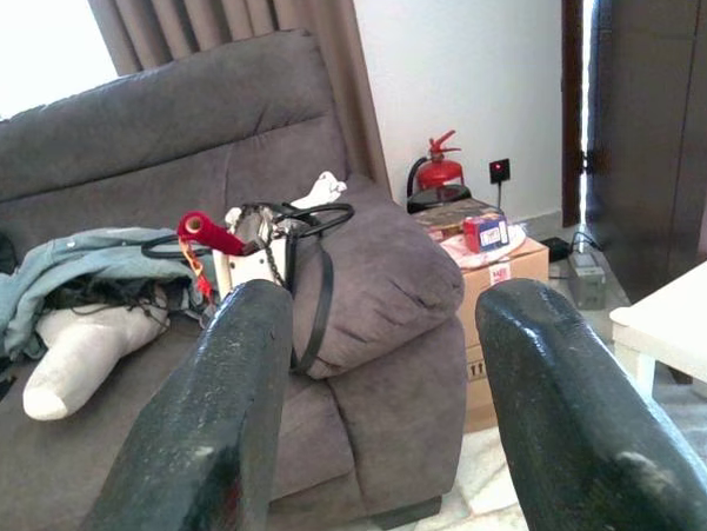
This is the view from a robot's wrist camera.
**Question:** depth of the spot at pixel [494, 391]
Measure in centimetres. Number only.
**Answer:** 9.6

**Question:** Guess how far the spot at pixel [122, 7] is from the lens. Measure in centimetres. Number only.
**Answer:** 117.1

**Question:** How much farther off is the spot at pixel [9, 152] than the spot at pixel [173, 378]? Measure in centimetres. Number only.
**Answer:** 96.4

